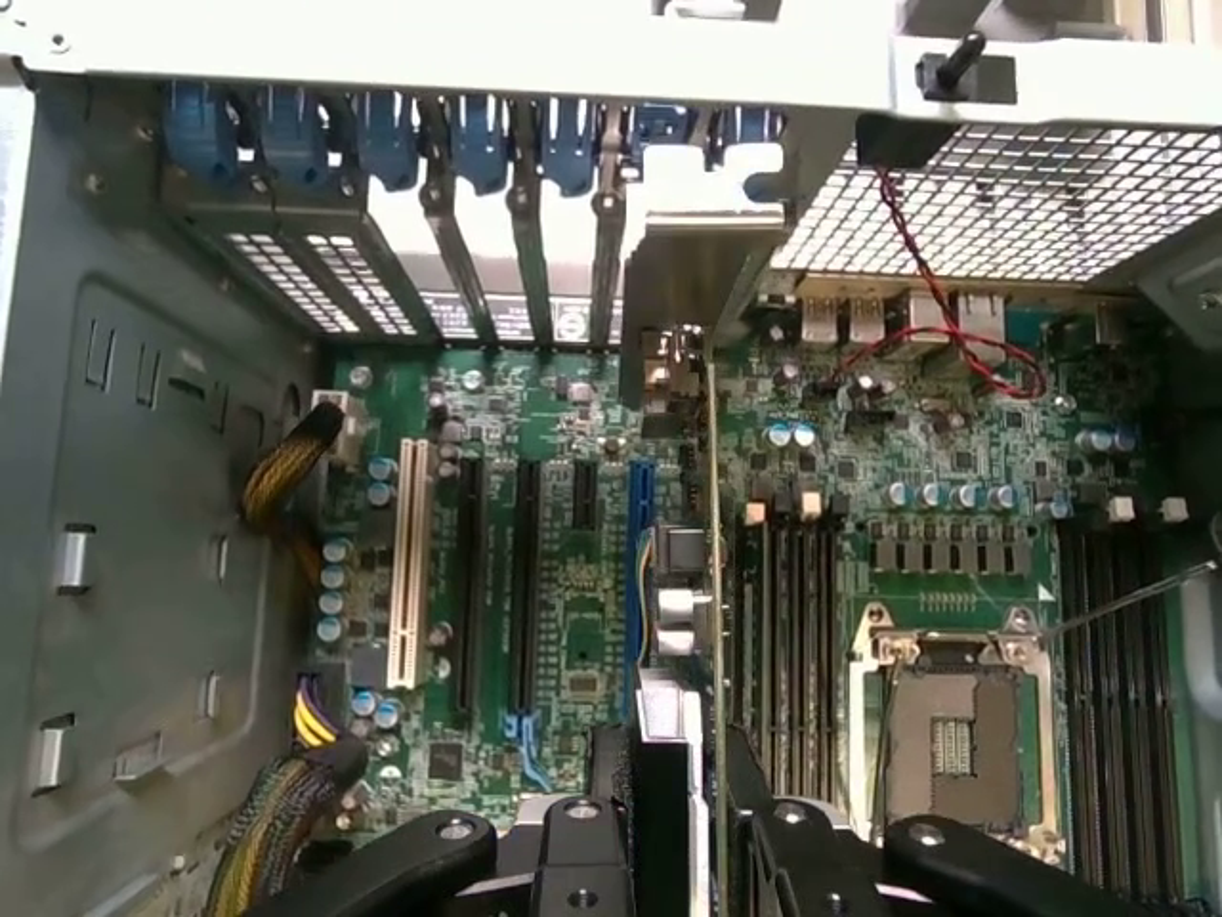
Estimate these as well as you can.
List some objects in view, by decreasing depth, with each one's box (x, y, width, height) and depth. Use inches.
green motherboard: [313, 309, 878, 587], 11.1 in
black PCI slot: [1058, 523, 126, 379], 10.9 in
black RAM slot: [808, 520, 32, 280], 10.8 in
black RAM slot: [571, 460, 27, 71], 10.7 in
blue PCI slot: [622, 460, 35, 256], 10.7 in
black RAM slot: [451, 458, 38, 262], 10.7 in
black RAM slot: [508, 460, 34, 254], 10.6 in
blue plastic clip: [504, 713, 48, 80], 10.4 in
white PCI slot: [386, 439, 47, 251], 10.1 in
red wire: [838, 168, 208, 231], 10.0 in
black yellow cable bundle: [294, 676, 48, 71], 9.0 in
black yellow cable bundle: [239, 401, 105, 187], 8.2 in
black yellow cable bundle: [204, 736, 163, 181], 7.5 in
blue plastic clip: [628, 103, 69, 65], 6.6 in
blue plastic clip: [449, 96, 61, 99], 6.4 in
blue plastic clip: [258, 86, 70, 101], 6.4 in
blue plastic clip: [355, 90, 65, 101], 6.4 in
blue plastic clip: [540, 99, 56, 98], 6.3 in
blue plastic clip: [162, 82, 77, 103], 6.3 in

